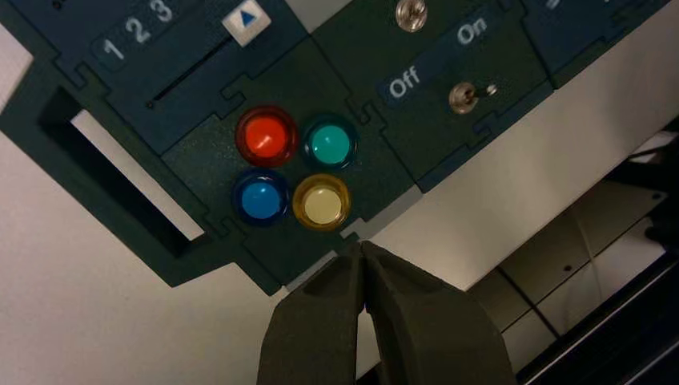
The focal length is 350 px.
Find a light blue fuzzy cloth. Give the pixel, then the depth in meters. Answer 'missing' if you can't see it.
missing
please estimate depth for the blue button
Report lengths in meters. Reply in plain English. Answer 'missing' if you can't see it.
The depth is 0.185 metres.
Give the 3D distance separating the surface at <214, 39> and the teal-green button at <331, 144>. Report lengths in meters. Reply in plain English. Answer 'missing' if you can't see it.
Around 0.077 metres.
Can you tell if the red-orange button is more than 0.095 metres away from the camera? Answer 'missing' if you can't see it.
yes
